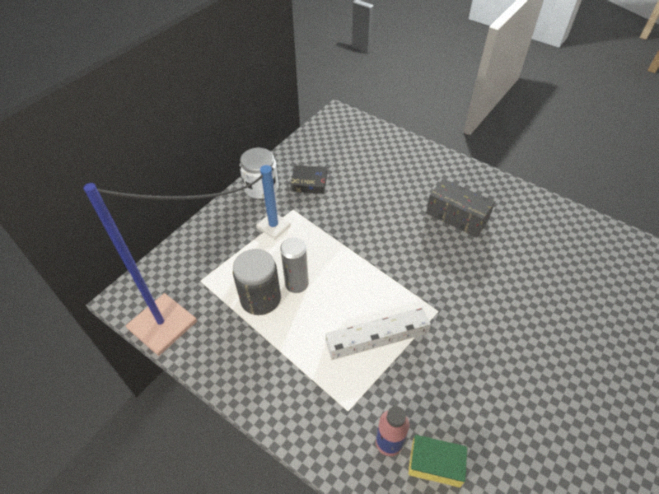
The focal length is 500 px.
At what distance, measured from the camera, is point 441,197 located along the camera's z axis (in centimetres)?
117.7

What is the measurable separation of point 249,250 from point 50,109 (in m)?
0.468

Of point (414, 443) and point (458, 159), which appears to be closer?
point (414, 443)

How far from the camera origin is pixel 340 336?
0.983 meters

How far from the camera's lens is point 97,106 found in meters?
1.054

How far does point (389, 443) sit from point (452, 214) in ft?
1.860

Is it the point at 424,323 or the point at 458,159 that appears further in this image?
the point at 458,159

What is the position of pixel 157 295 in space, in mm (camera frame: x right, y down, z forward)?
(-373, 105, 1094)

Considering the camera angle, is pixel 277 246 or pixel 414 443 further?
pixel 277 246

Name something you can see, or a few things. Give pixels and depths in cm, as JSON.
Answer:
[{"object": "can", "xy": [295, 264], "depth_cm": 100.7}, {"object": "box", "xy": [309, 179], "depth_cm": 127.6}, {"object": "jar", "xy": [253, 170], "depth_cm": 119.7}, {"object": "bottle", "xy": [392, 431], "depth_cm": 80.3}]

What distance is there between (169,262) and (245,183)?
0.266 metres

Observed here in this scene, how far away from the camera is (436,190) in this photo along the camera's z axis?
3.907ft

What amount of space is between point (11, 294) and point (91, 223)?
104.4 cm

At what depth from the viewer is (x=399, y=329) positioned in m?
0.991

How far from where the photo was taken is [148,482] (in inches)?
59.82

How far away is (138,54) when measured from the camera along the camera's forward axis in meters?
1.077

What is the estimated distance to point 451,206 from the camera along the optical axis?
1168mm

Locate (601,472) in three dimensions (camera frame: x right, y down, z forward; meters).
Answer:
(0.466, 0.385, 0.861)
